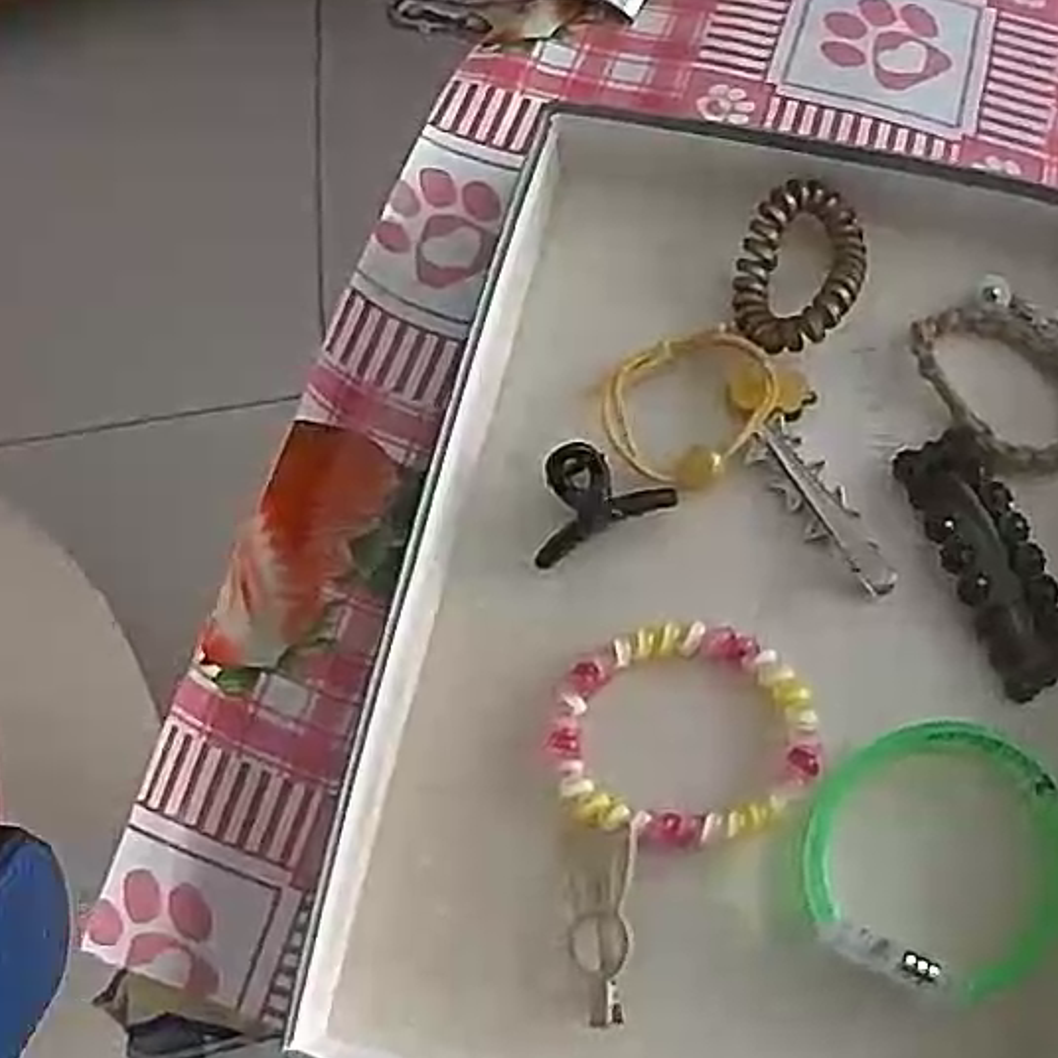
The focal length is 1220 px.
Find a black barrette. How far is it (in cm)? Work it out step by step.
Position in the image: (989, 557)
Edges: (932, 441), (1053, 681)
Size in pixels = √((1053 - 932)² + (681 - 441)²) = 269 px
Physical size ≈ 7.8 cm
Distance from the camera = focal length · physical size / size in pixels = 1220 · 7.8 / 269 = 35.4 cm
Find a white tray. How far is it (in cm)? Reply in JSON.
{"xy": [758, 1057], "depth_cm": 29.7}
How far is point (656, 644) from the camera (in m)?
0.334
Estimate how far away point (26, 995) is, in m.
0.100
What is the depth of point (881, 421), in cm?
35.8
